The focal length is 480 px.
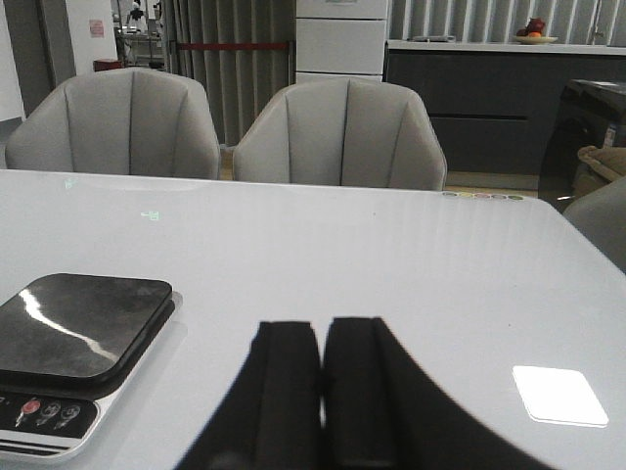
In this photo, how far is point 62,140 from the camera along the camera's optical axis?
1.17 m

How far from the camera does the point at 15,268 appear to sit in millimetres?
573

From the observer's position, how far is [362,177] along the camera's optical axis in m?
1.17

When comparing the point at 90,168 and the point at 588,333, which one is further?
the point at 90,168

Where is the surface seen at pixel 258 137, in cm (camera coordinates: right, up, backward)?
(-12.0, 20.0, -112.2)

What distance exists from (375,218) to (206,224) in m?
0.26

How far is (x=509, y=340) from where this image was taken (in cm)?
46.2

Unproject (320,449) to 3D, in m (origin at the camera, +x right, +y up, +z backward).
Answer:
(0.002, -0.037, -0.080)

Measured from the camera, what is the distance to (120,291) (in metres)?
0.45

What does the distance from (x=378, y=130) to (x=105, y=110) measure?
2.207 feet

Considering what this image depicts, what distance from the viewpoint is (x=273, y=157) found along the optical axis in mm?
1146

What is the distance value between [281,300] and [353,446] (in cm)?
44.2

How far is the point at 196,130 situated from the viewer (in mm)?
1120

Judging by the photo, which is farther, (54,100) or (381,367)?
(54,100)

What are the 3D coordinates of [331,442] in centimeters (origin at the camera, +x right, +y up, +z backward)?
(0.4, -3.7, -8.2)

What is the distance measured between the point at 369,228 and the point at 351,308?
0.23m

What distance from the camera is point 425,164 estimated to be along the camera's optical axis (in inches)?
40.98

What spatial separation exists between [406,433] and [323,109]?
1143mm

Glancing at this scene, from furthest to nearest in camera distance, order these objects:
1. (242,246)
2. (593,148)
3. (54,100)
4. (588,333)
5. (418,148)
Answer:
(593,148)
(54,100)
(418,148)
(242,246)
(588,333)

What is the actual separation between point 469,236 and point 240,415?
658 millimetres

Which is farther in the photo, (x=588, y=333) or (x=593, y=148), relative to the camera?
(x=593, y=148)

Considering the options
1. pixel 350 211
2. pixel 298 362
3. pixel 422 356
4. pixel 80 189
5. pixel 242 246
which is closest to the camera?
pixel 298 362

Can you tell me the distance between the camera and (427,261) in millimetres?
612
